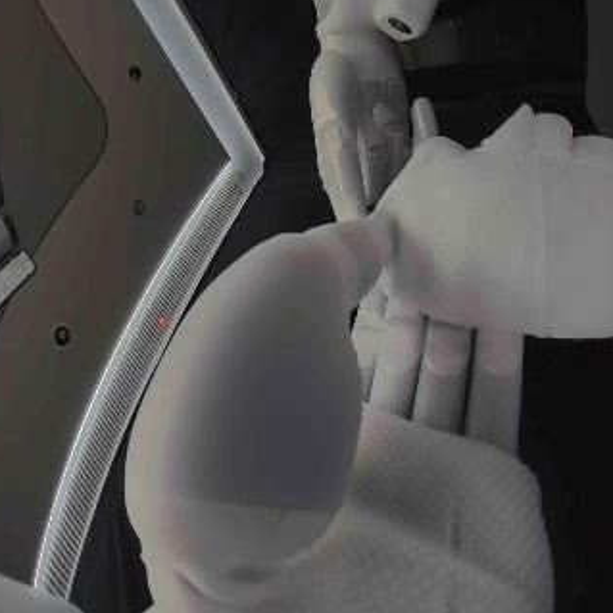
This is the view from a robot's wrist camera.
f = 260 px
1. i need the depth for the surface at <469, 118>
Estimated at 79.4 centimetres.
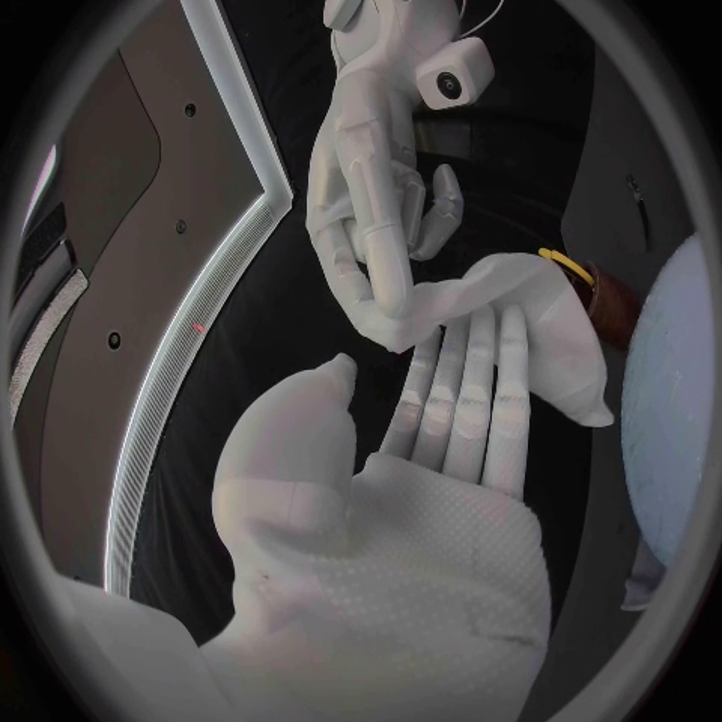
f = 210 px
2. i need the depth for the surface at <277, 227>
Estimated at 132.0 centimetres.
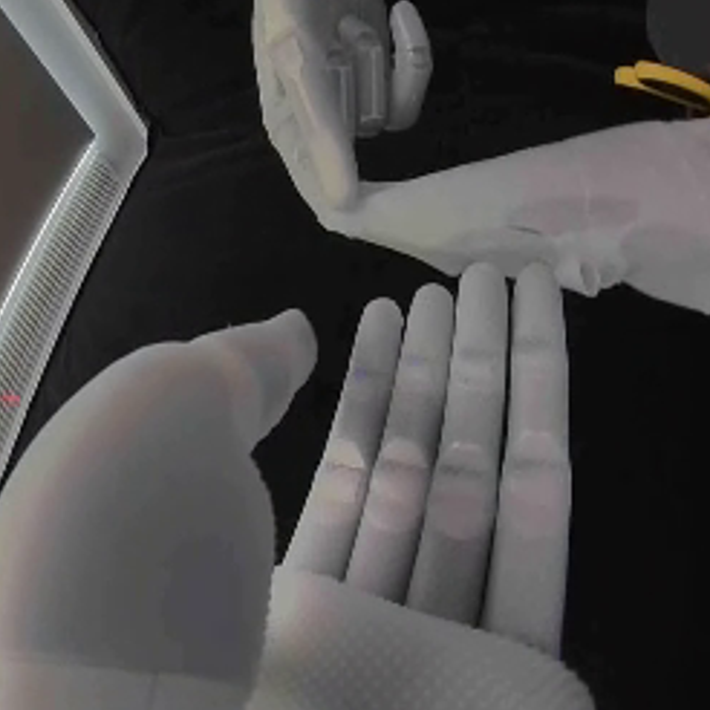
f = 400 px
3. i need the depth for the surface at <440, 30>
Estimated at 101.5 centimetres.
